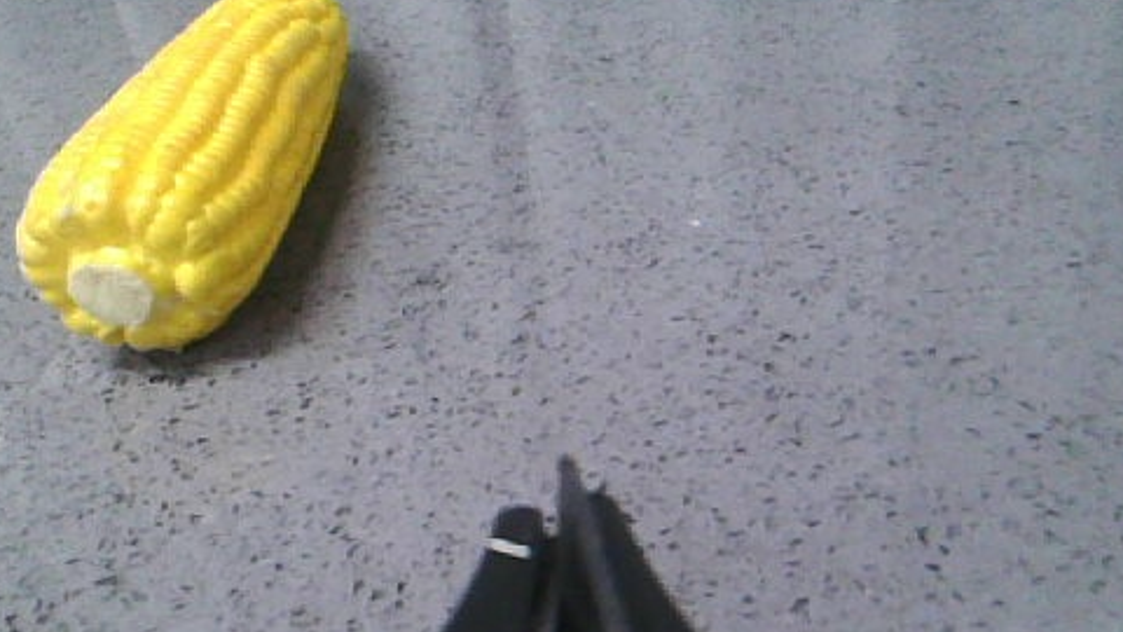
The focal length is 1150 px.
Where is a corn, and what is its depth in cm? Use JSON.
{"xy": [157, 218], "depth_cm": 23.6}
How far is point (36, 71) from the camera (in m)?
0.430
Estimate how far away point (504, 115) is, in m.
0.347
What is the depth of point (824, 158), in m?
0.300
